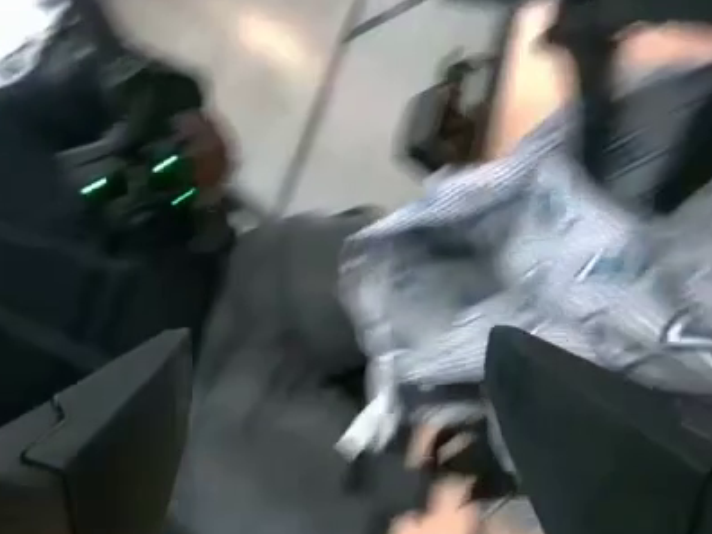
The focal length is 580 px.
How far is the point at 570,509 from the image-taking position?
8.5 centimetres

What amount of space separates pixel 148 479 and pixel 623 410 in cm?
6.3

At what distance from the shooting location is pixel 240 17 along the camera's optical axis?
3.493 metres

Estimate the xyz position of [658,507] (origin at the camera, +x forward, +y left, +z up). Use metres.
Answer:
(0.069, -0.033, -0.027)

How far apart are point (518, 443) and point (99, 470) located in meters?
0.065

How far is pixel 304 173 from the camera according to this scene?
2.448 m

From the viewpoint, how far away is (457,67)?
41.3 cm

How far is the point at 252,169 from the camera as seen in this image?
2.813 m

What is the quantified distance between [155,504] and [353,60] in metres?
2.672

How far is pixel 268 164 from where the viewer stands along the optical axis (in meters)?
2.719

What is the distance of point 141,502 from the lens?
0.077 metres

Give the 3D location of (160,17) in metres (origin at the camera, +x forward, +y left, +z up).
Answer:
(3.662, 1.282, 1.642)

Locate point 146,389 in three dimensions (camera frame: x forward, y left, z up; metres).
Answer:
(0.078, 0.029, -0.017)

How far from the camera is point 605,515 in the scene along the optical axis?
0.257 ft

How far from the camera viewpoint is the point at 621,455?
0.075 metres

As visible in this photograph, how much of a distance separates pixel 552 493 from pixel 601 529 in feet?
0.035

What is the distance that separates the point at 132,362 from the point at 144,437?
0.013m

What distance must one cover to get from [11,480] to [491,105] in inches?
15.85
